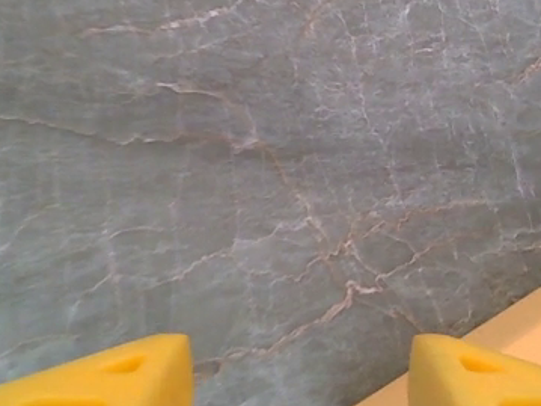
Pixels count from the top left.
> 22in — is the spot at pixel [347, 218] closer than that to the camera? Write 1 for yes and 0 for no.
1
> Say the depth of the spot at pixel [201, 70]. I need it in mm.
about 223mm
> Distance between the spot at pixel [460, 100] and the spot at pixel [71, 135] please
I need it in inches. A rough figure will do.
about 6in
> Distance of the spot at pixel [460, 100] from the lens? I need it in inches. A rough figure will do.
about 10in
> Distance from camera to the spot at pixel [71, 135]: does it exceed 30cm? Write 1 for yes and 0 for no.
0
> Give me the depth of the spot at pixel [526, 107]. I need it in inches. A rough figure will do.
about 10in
